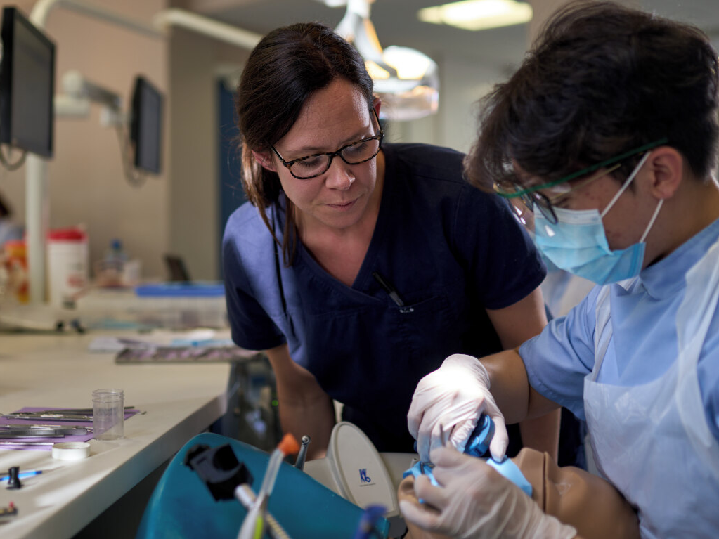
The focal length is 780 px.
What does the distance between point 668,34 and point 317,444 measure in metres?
1.19

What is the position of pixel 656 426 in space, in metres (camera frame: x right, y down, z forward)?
(0.37, 0.19, 0.99)

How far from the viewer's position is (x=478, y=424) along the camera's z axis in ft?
3.78

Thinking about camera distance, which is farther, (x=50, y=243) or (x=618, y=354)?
(x=50, y=243)

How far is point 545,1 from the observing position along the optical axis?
9.33ft

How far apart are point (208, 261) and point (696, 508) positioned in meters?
5.52

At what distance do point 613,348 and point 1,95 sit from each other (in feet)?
5.89

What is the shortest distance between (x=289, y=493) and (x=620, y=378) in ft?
1.56

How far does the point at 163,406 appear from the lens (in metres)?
1.45

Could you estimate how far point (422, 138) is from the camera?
6726 mm

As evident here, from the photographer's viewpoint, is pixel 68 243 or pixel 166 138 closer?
pixel 68 243

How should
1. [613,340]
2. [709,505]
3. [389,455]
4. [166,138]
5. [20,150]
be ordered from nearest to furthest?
[709,505] → [613,340] → [389,455] → [20,150] → [166,138]

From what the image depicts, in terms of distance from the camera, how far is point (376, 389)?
5.12 ft

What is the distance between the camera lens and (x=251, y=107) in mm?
1307

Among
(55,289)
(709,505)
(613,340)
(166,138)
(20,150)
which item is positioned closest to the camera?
(709,505)

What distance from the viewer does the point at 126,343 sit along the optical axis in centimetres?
222

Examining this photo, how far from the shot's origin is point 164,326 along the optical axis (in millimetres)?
2754

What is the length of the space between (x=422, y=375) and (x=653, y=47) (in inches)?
30.8

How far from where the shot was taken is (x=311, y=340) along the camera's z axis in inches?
60.2

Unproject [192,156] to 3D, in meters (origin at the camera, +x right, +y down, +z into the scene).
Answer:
(-1.33, -0.90, 6.13)

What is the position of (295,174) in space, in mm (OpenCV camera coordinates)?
(-110, -162, 1329)

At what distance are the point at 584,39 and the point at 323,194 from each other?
20.4 inches

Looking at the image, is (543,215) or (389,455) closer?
(543,215)
